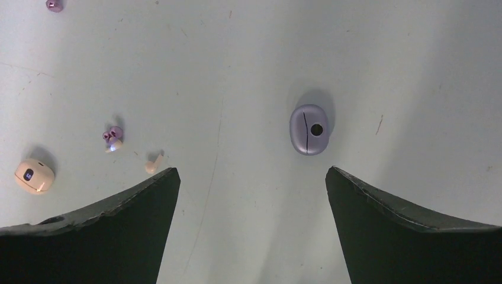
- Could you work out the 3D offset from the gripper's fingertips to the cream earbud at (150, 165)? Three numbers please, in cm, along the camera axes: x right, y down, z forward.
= (-14.5, 1.5, 21.1)
